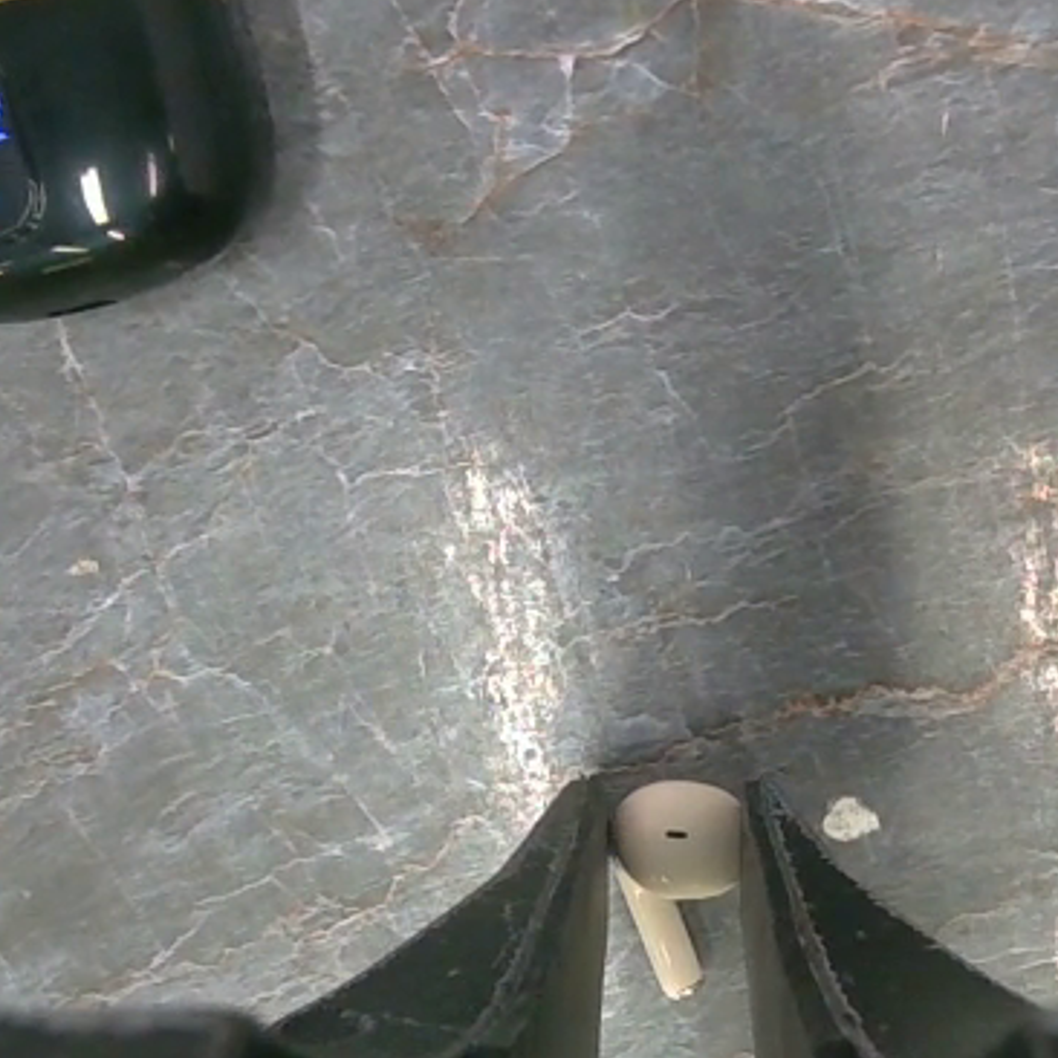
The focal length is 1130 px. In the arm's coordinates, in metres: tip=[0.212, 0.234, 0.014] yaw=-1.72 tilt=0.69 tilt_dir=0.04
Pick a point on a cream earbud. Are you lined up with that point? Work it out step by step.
Cream earbud: pixel (674, 828)
Spot straight below the gripper: (676, 807)
Error right in the picture ≈ 0.000 m
Error up in the picture ≈ -0.001 m
Picture right, in the arm's axes = (cos(yaw), sin(yaw)) = (cos(-1.72), sin(-1.72)) = (-0.149, -0.989)
Picture up, in the arm's axes = (-sin(yaw), cos(yaw)) = (0.989, -0.149)
Move = error right × picture right + error up × picture up = 0.000 × (-0.149, -0.989) + (-0.001) × (0.989, -0.149) = (-0.001, 0.000) m
Goal = tip + move = (0.212, 0.234) + (-0.001, 0.000) = (0.211, 0.234) m
Length of the move = √((-0.001)² + 0.000²) = 0.001 m
Lined up (within 0.02 m)? 0.001 < 0.02, so yes
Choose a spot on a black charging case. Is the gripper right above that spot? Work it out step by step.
Black charging case: pixel (33, 134)
Spot straight below the gripper: (676, 807)
Error right in the picture ≈ -0.068 m
Error up in the picture ≈ 0.082 m
Picture right, in the arm's axes = (cos(yaw), sin(yaw)) = (cos(-1.72), sin(-1.72)) = (-0.149, -0.989)
Picture up, in the arm's axes = (-sin(yaw), cos(yaw)) = (0.989, -0.149)
Move = error right × picture right + error up × picture up = -0.068 × (-0.149, -0.989) + 0.082 × (0.989, -0.149) = (0.091, 0.055) m
Goal = tip + move = (0.212, 0.234) + (0.091, 0.055) = (0.303, 0.289) m
Length of the move = √(0.091² + 0.055²) = 0.106 m
Lined up (within 0.02 m)? 0.106 ≥ 0.02, so no
